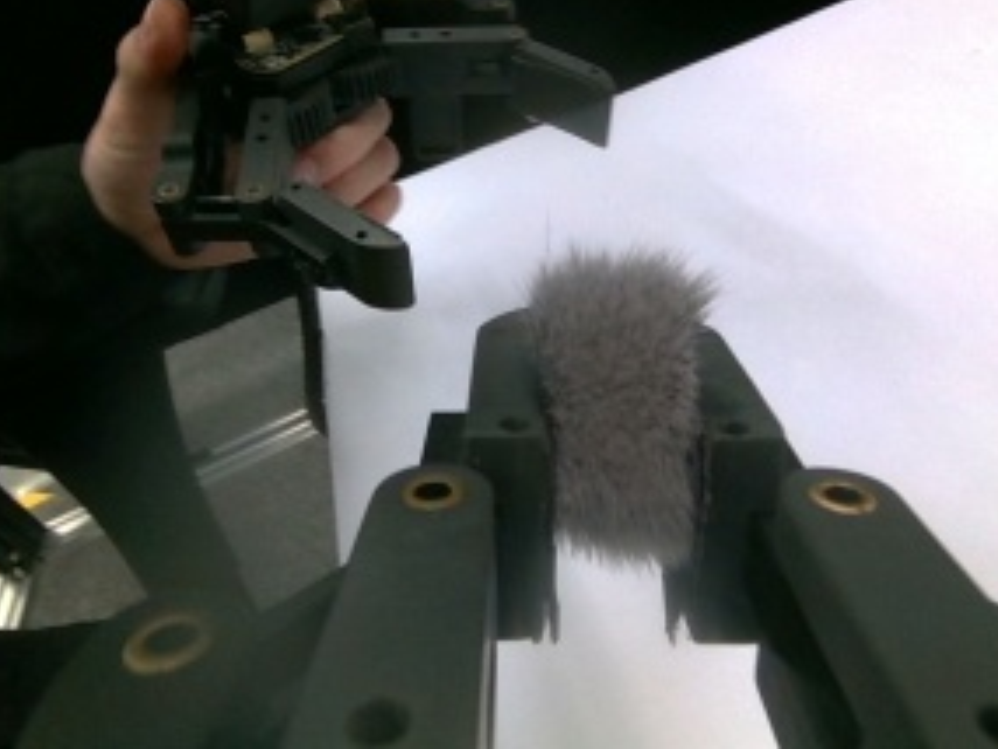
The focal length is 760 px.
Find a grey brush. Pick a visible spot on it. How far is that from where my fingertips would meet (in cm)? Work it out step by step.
Where the fingertips would meet: pixel (584, 371), depth: about 11.2 cm
Grey brush: pixel (614, 442), depth: about 7.9 cm
Ahead = object depth - fingertip depth = 7.9 - 11.2 = -3.3 cm
Right of the fingertips: about 0.1 cm
Down from the fingertips: about 0.6 cm
Distance = sqrt(ahead^2 + right^2 + down^2) = sqrt((-3.3)^2 + 0.1^2 + 0.6^2) = 3.4 cm
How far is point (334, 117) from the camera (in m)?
0.246
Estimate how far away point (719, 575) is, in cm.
7.7
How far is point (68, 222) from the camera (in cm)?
29.9
